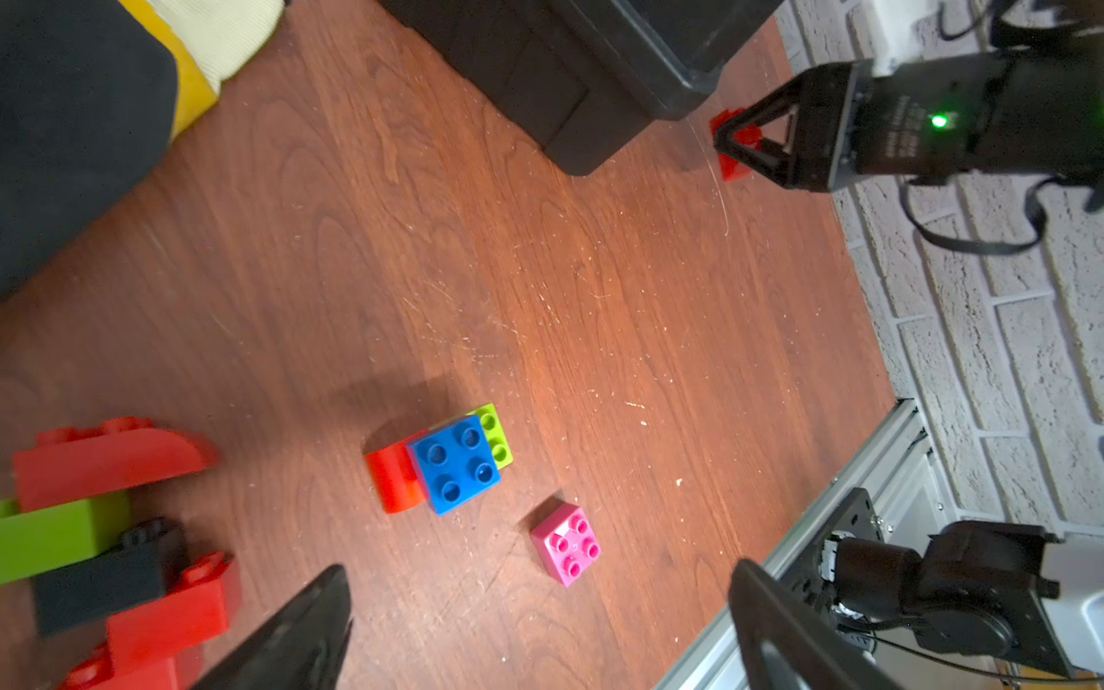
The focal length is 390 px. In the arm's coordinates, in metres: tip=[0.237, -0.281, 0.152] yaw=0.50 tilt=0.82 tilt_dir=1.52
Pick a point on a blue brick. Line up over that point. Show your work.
Blue brick: at (455, 463)
Spot straight below the gripper: (449, 516)
Gap right in the image ≈ 0.001 m
Gap up in the image ≈ 0.021 m
Image right, in the arm's axes = (cos(yaw), sin(yaw)) = (cos(0.50), sin(0.50)) = (0.878, 0.479)
Image up, in the arm's axes = (-sin(yaw), cos(yaw)) = (-0.479, 0.878)
Move = gap right * image right + gap up * image up = 0.001 * (0.878, 0.479) + 0.021 * (-0.479, 0.878) = (-0.009, 0.019) m
Goal = tip + move = (0.237, -0.281) + (-0.009, 0.019) = (0.228, -0.262) m
Length of the move = sqrt((-0.009)^2 + 0.019^2) = 0.021 m
Lined up before the move (within 0.02 m)? 0.021 >= 0.02, so no
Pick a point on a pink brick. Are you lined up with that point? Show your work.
Pink brick: at (566, 543)
Spot straight below the gripper: (449, 516)
Gap right in the image ≈ 0.083 m
Gap up in the image ≈ -0.027 m
Image right, in the arm's axes = (cos(yaw), sin(yaw)) = (cos(0.50), sin(0.50)) = (0.878, 0.479)
Image up, in the arm's axes = (-sin(yaw), cos(yaw)) = (-0.479, 0.878)
Move = gap right * image right + gap up * image up = 0.083 * (0.878, 0.479) + (-0.027) * (-0.479, 0.878) = (0.086, 0.016) m
Goal = tip + move = (0.237, -0.281) + (0.086, 0.016) = (0.323, -0.265) m
Length of the move = sqrt(0.086^2 + 0.016^2) = 0.087 m
Lined up (within 0.02 m)? 0.087 >= 0.02, so no
